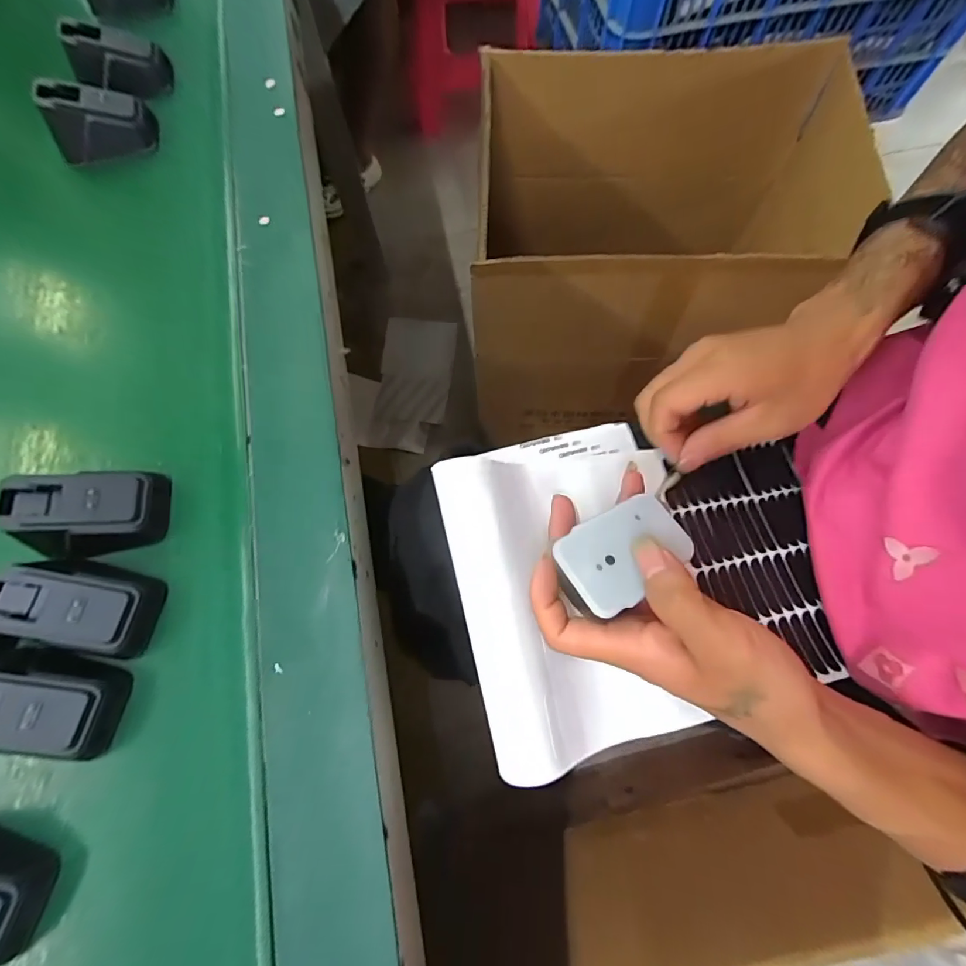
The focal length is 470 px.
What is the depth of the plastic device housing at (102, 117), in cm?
35.0
